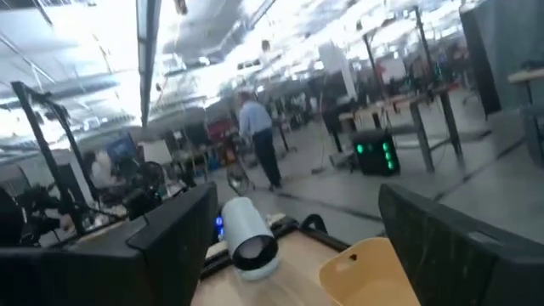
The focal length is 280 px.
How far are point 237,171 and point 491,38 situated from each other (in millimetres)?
4147

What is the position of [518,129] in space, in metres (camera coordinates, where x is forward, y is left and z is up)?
(3.457, -3.103, 0.287)

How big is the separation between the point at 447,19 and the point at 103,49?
4.946m

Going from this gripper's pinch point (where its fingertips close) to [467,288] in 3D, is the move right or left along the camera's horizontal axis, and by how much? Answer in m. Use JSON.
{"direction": "right", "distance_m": 0.035}

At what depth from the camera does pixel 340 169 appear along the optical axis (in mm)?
4300

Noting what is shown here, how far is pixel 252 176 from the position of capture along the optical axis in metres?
4.973

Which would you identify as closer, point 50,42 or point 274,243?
point 274,243

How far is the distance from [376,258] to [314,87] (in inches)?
181.32

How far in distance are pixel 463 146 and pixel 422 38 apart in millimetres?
1539

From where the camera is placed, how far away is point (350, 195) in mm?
3180

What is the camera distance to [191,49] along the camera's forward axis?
188.96 inches

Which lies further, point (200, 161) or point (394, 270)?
point (200, 161)

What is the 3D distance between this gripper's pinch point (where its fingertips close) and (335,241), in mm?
604

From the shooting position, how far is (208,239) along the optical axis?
0.315ft

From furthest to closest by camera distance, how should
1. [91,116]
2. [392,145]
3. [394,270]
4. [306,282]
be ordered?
[91,116], [392,145], [306,282], [394,270]

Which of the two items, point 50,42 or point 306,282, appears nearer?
point 306,282

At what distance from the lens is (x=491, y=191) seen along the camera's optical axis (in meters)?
2.309

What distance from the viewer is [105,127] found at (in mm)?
4596

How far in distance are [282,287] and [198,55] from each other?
5.067 m

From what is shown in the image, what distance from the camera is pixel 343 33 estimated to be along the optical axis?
4.170 m

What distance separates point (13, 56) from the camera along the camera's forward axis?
12.128 feet

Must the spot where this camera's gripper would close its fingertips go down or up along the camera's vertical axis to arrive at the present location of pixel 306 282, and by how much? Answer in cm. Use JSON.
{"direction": "down", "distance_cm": 25.2}

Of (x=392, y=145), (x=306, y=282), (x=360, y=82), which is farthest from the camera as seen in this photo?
(x=360, y=82)

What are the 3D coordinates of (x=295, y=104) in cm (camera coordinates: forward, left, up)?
(500.6, -42.0, 85.6)

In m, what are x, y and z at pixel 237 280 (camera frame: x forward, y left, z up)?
(0.669, 0.084, -0.311)

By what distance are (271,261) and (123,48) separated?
4.633 m

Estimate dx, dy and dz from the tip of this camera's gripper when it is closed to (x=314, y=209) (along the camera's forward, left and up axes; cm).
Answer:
(304.1, -46.6, -63.0)
